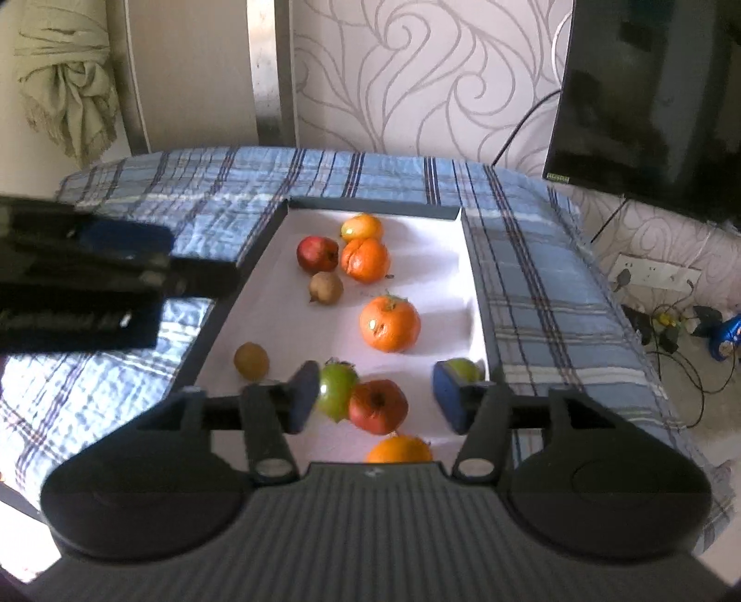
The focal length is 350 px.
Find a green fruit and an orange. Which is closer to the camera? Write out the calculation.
Green fruit: at (336, 387), depth ≈ 17.9 cm
Orange: at (399, 449), depth ≈ 14.7 cm
Depths: 14.7 < 17.9
Closer: orange
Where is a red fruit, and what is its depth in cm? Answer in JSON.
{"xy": [377, 406], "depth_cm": 15.9}
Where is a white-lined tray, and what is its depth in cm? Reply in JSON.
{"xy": [472, 260], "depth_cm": 26.3}
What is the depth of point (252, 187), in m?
0.42
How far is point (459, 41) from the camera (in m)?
0.45
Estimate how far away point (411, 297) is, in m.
0.27
